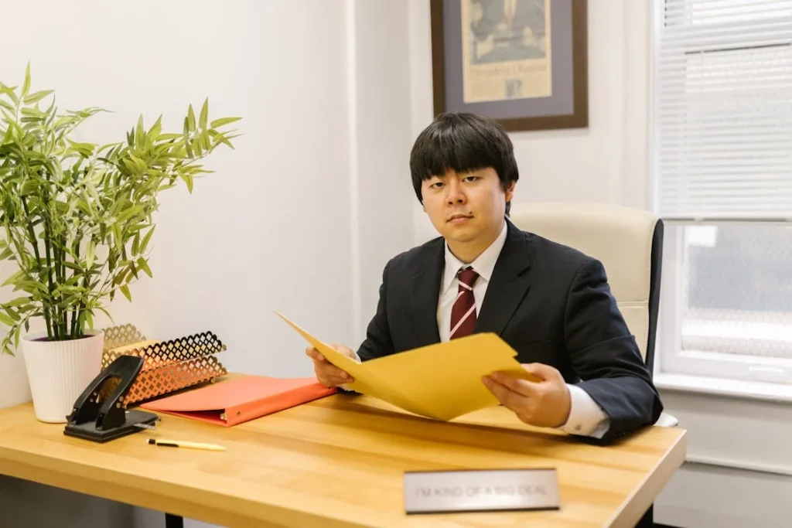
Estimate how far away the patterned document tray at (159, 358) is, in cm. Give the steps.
Opposite edges: (102, 353), (226, 349)
Real span ≈ 24.1 cm
Apparent span = √((226 - 102)² + (353 - 349)²) = 124 px
Focal length ≈ 740 px
Depth = focal length × real span / apparent span = 740 × 24.1 / 124 = 143.8 cm
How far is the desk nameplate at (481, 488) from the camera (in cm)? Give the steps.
Opposite edges: (403, 493), (558, 488)
Real span ≈ 17.8 cm
Apparent span = √((558 - 403)² + (493 - 488)²) = 155 px
Depth = focal length × real span / apparent span = 740 × 17.8 / 155 = 85.0 cm
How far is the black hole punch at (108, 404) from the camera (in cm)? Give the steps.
Opposite edges: (66, 417), (159, 417)
Real span ≈ 14.7 cm
Apparent span = 159 - 66 = 93 px
Depth = focal length × real span / apparent span = 740 × 14.7 / 93 = 117.0 cm
